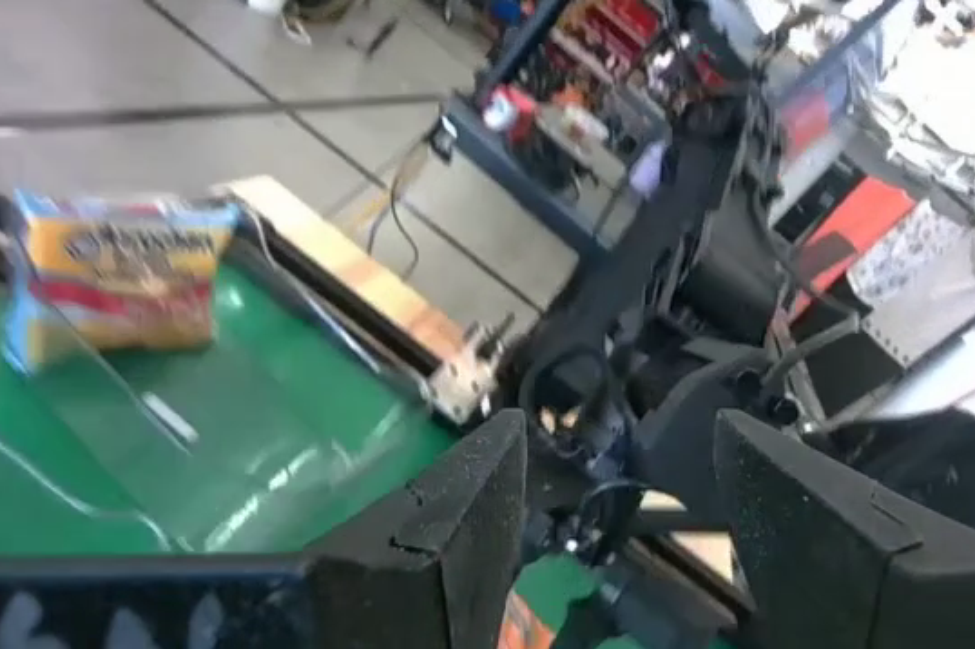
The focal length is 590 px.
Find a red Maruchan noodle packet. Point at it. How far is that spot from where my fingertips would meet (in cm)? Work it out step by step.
Where the fingertips would meet: at (623, 434), depth ~ 11.0 cm
Red Maruchan noodle packet: at (115, 260), depth ~ 37.7 cm
Ahead = object depth - fingertip depth = 37.7 - 11.0 = 26.7 cm
Right of the fingertips ~ -30.5 cm
Down from the fingertips ~ -6.6 cm
Total distance = sqrt(ahead**2 + right**2 + down**2) = sqrt(26.7**2 + (-30.5)**2 + (-6.6)**2) = 41.1 cm
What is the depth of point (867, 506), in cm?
6.8
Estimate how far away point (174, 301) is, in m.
0.426
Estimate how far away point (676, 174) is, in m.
0.528
